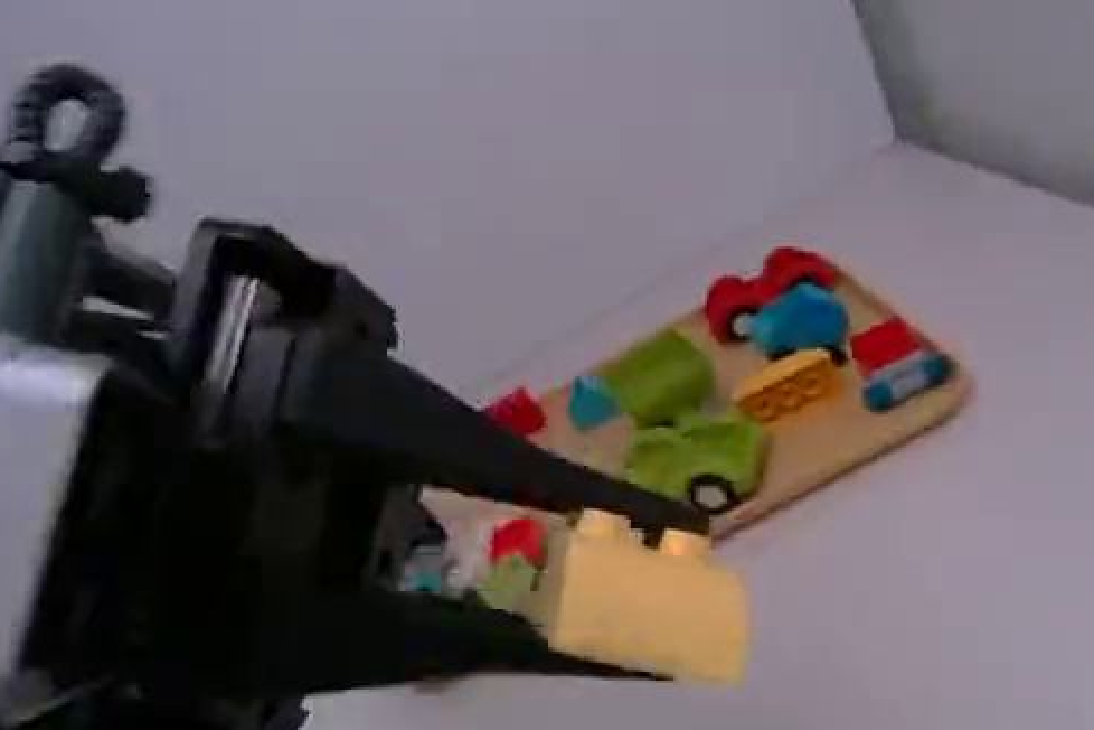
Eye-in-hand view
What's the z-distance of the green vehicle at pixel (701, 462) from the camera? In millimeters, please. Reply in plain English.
Approximately 506 mm.
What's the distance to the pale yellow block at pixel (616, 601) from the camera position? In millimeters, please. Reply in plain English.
Close to 149 mm.
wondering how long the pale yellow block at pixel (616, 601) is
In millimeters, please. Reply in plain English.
About 37 mm, I think.
